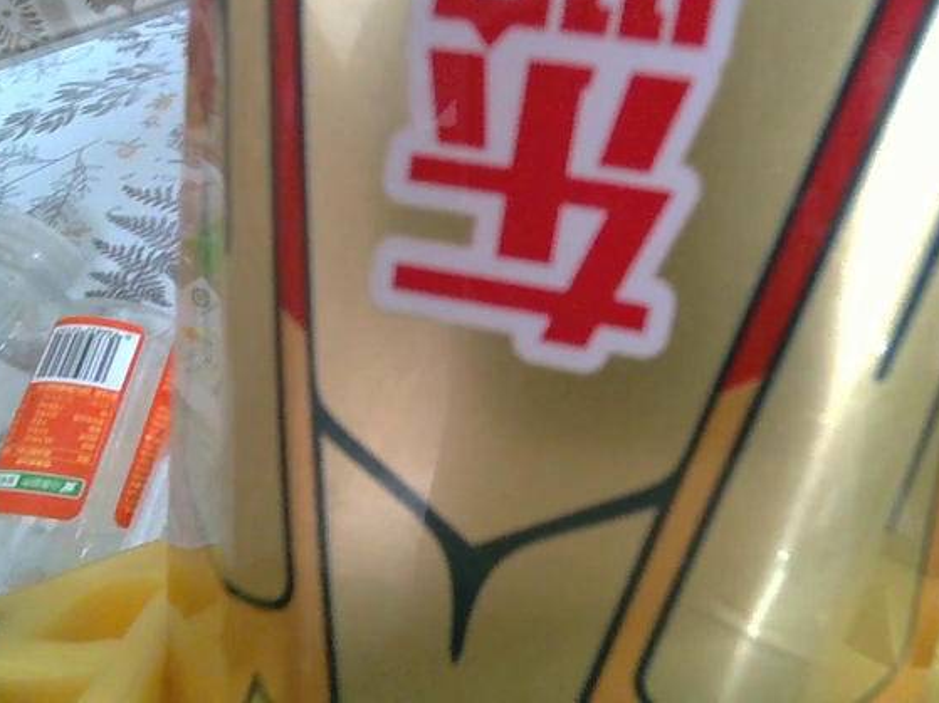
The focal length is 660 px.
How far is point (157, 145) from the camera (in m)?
0.384
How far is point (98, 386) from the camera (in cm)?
24.5
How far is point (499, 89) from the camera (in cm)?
5.0
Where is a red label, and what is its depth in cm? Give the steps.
Location: (571, 31)
Endpoints: (411, 97), (693, 140)
Size in the image = √((693 − 411)² + (140 − 97)²) = 285 px
Physical size ≈ 2.2 cm
Depth = focal length × physical size ÷ size in the image = 660 × 2.2 ÷ 285 = 5.1 cm
